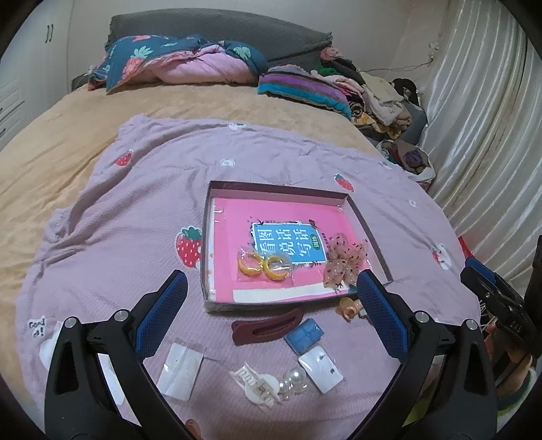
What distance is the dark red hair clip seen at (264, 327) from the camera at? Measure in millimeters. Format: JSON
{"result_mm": 232}
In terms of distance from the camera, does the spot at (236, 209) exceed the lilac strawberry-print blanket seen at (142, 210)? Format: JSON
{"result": true}
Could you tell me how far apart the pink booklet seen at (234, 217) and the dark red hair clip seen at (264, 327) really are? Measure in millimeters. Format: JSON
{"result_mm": 200}
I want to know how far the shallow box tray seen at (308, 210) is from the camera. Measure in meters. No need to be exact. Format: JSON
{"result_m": 0.43}
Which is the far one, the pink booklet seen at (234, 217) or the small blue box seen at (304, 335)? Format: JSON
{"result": "pink booklet"}
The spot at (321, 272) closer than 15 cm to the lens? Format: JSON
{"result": false}
